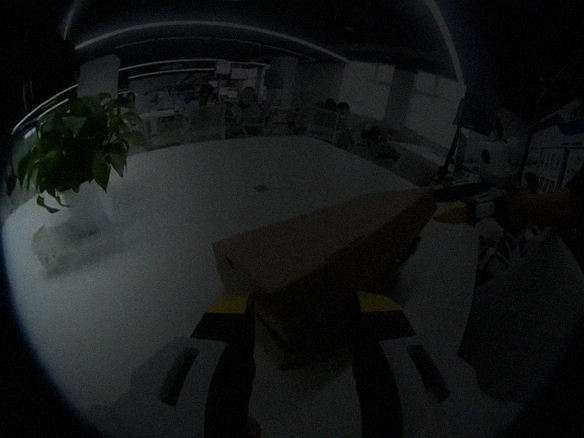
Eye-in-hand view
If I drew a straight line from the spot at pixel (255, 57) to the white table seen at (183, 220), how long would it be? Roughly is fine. 306 in or so.
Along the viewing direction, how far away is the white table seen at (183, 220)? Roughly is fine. I'd estimate 15 in.
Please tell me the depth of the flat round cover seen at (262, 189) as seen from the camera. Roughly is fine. Somewhere near 21 in.
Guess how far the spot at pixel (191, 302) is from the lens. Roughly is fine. 9 in, roughly.
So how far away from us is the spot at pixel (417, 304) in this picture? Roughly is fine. I'd say 11 in.
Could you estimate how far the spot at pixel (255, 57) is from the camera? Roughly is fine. The spot at pixel (255, 57) sits about 211 in away.
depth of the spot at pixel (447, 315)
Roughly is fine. 10 in from the camera.
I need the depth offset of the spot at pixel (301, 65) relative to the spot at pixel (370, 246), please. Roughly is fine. The spot at pixel (301, 65) sits 227 in further back.
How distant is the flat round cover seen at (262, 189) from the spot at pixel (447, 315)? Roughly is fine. It's about 22 in.
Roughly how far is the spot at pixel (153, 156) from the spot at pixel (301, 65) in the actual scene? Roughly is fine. approx 298 in
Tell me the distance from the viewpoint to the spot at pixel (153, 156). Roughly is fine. 26 in.
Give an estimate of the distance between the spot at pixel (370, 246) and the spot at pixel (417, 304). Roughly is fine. The distance is about 10 in.
